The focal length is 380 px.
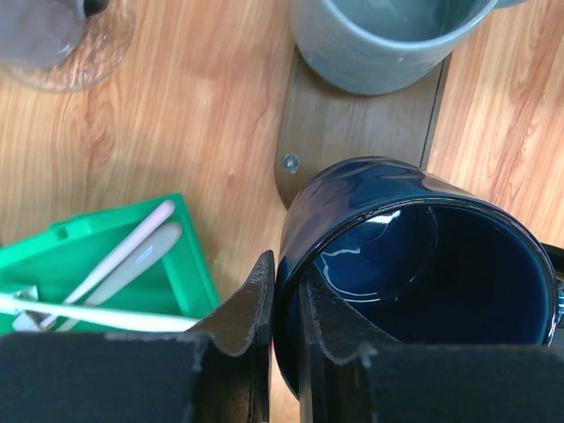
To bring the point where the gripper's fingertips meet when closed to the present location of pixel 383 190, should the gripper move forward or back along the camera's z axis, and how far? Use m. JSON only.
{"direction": "back", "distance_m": 0.025}

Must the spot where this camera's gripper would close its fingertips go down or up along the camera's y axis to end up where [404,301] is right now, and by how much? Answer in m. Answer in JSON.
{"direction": "down", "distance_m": 0.024}

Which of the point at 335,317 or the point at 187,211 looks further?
the point at 187,211

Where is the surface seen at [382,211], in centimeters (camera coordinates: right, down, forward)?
(3.0, 0.0, 11.1)

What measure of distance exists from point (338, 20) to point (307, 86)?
88 millimetres

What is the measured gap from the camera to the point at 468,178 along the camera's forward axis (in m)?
0.279

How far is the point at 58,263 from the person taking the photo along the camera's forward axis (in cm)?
29.5

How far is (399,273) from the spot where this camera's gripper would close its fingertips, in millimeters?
66

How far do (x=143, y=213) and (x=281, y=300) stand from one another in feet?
0.546

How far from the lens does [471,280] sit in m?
0.156

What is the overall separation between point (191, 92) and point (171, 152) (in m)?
0.047

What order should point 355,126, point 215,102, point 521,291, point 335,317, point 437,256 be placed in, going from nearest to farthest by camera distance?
1. point 335,317
2. point 521,291
3. point 437,256
4. point 355,126
5. point 215,102

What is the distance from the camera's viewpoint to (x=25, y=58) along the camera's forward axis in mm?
241

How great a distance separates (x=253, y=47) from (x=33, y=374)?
0.273 metres

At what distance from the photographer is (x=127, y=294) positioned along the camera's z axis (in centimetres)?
29.2

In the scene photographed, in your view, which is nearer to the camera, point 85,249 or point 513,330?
point 513,330

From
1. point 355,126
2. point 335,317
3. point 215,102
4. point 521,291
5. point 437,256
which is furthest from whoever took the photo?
point 215,102

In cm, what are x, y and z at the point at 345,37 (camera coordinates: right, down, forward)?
(2.8, -7.8, 17.0)

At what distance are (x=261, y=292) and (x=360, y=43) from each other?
12.4 cm

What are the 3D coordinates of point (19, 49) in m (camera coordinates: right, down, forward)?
(-0.155, -0.096, 0.228)

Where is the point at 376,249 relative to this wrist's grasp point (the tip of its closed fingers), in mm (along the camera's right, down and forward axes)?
(44, 0, 38)

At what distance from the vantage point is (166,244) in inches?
9.31

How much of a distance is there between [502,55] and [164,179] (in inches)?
10.26

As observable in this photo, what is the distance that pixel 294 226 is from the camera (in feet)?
0.463

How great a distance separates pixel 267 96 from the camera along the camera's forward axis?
27.6 cm

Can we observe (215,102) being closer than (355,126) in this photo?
No

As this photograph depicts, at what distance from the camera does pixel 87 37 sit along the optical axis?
27.3cm
